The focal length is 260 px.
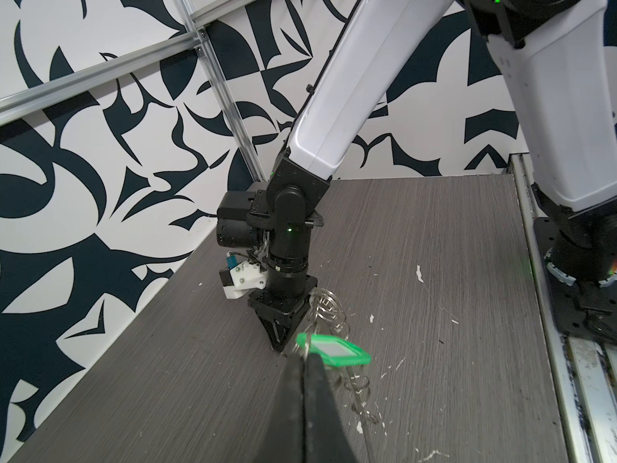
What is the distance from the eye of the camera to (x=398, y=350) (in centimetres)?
37.7

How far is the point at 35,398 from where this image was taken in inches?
18.67

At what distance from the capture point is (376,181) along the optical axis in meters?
0.686

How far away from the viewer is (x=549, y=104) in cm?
23.1

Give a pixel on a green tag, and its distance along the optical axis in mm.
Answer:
(335, 349), 125 mm

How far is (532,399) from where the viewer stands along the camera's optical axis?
0.302m

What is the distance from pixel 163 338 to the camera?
515mm

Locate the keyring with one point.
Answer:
(326,315)

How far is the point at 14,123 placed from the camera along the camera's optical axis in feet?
1.386

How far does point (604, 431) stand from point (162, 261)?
0.779 meters

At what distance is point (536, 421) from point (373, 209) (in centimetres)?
40.9

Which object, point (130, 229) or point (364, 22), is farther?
point (130, 229)

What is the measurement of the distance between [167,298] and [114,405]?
0.200 meters

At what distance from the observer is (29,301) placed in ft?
1.505

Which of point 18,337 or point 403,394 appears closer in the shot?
point 403,394

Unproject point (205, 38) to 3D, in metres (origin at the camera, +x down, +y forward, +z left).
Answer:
(-0.498, 0.693, 0.286)

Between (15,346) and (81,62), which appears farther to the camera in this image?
(81,62)

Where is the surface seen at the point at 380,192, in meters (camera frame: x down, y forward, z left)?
(-0.092, 0.651, -0.177)

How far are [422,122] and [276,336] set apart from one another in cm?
56.1
